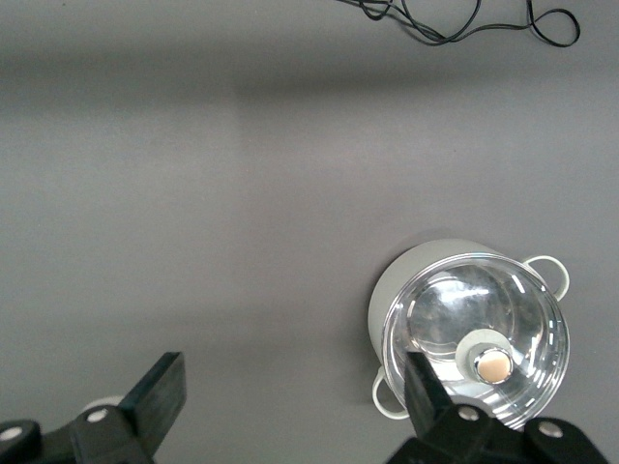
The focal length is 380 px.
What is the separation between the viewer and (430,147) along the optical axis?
587 mm

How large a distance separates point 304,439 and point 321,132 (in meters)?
0.52

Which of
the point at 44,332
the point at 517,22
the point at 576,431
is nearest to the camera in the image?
the point at 576,431

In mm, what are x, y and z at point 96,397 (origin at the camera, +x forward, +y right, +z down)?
(638, -372, 283)

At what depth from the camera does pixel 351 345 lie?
0.62 meters

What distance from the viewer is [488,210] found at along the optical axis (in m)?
0.60

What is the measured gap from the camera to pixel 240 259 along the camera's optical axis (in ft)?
2.00

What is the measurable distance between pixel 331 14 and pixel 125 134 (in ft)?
1.22

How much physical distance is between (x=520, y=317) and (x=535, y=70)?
1.248ft

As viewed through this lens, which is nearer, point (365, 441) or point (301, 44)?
point (301, 44)

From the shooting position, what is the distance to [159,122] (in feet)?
1.92

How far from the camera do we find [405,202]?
1.959 ft

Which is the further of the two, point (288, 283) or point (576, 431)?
point (288, 283)

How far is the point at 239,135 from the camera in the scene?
587 mm

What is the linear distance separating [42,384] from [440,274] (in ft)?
2.27

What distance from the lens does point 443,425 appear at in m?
0.10

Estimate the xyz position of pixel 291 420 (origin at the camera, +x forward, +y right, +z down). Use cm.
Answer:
(64.1, -3.5, 32.3)

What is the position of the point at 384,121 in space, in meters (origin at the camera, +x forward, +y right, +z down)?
(0.583, 0.113, -0.175)

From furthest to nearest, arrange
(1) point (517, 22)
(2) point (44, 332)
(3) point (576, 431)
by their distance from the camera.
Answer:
(2) point (44, 332)
(1) point (517, 22)
(3) point (576, 431)

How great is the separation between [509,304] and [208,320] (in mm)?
476

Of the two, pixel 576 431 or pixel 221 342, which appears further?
pixel 221 342

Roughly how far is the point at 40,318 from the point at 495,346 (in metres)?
0.70

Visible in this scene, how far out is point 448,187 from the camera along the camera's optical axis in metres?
0.59
